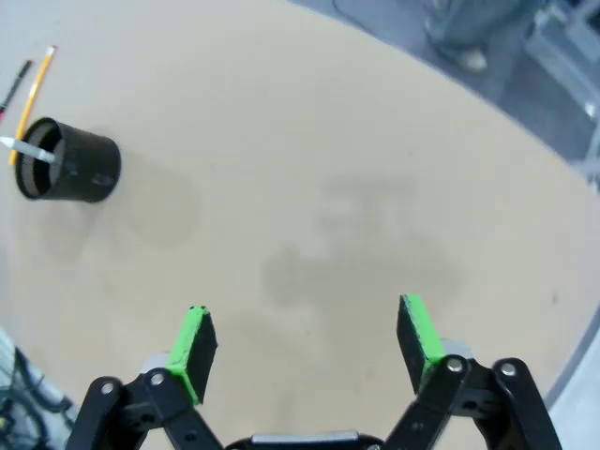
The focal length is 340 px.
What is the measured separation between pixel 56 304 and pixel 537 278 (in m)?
0.584

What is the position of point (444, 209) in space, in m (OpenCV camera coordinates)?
(0.142, -0.022, 0.315)

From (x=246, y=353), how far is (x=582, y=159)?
1.564m

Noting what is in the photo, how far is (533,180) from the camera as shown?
305 mm

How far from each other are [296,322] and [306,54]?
275 millimetres

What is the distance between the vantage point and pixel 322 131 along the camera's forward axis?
32.4cm

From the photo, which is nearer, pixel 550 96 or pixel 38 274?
pixel 38 274

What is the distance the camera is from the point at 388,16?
115.8 cm

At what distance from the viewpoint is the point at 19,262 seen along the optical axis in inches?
14.35

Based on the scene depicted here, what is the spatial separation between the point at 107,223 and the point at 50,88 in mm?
231

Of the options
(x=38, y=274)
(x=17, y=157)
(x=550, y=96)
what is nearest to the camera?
(x=17, y=157)

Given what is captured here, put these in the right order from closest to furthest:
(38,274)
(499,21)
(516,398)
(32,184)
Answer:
1. (516,398)
2. (32,184)
3. (38,274)
4. (499,21)

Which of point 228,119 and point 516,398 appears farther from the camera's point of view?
point 228,119

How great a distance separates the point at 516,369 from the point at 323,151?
0.272 meters

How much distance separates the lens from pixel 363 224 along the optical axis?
32.3 cm

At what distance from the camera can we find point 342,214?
324 mm

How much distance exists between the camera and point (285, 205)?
329 millimetres

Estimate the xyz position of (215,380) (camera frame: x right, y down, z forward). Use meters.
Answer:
(-0.094, 0.163, 0.342)

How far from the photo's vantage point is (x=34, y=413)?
520mm

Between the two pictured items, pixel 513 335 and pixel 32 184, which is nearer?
pixel 32 184

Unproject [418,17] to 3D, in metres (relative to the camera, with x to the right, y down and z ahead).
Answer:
(0.483, -0.878, 1.144)

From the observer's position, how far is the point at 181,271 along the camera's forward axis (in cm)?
34.0

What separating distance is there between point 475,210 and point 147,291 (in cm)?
35.7
